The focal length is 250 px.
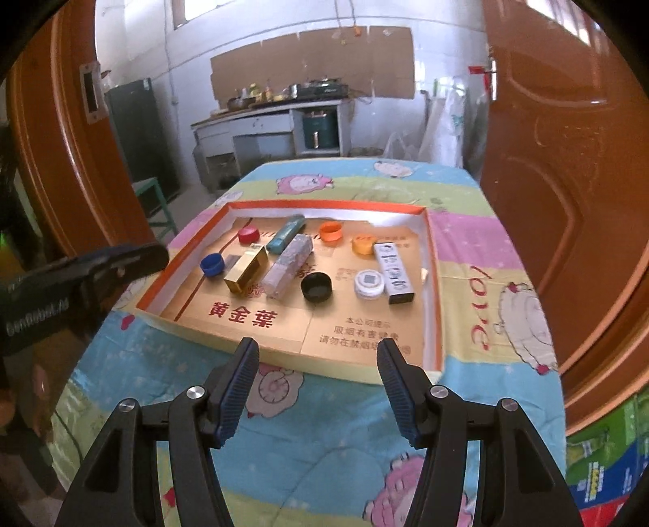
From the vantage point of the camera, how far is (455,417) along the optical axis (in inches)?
2.38

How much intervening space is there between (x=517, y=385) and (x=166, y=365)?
1.061 ft

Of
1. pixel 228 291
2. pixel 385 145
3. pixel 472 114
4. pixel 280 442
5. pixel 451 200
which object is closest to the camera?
pixel 280 442

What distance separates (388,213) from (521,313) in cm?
20.8

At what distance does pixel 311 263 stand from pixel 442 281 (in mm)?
146

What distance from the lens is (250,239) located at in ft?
1.06

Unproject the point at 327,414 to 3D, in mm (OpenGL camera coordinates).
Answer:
(6, -99, -163)

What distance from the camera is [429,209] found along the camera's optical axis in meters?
0.36

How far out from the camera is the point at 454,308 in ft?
0.72

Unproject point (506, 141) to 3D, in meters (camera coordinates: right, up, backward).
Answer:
(0.637, 0.467, -0.585)

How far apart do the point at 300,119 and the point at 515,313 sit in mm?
1751

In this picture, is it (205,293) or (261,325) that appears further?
(205,293)

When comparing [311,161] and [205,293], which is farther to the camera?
[311,161]

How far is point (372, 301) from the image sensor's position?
0.759 ft

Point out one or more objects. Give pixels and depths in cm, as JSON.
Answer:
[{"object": "tray", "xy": [432, 260], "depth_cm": 23.5}]

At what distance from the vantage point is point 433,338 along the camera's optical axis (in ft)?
0.60

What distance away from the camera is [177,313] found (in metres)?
0.25

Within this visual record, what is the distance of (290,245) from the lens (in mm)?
274
